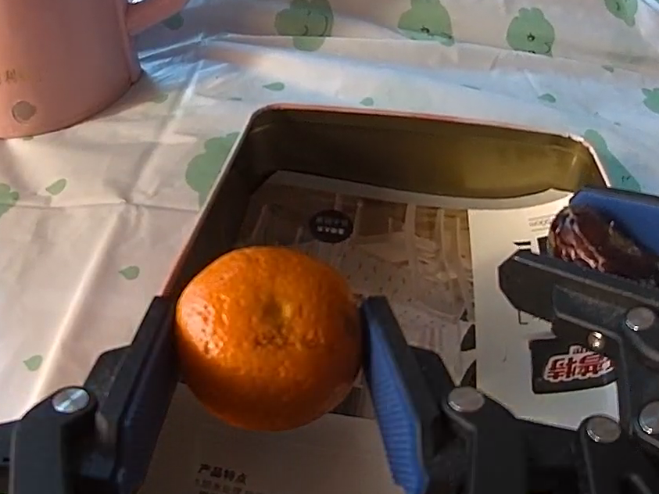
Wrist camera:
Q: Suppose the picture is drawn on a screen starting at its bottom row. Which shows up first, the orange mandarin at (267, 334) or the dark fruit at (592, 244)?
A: the orange mandarin
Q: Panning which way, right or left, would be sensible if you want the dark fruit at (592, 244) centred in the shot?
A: right
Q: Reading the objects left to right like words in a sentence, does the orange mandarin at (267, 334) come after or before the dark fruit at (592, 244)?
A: before
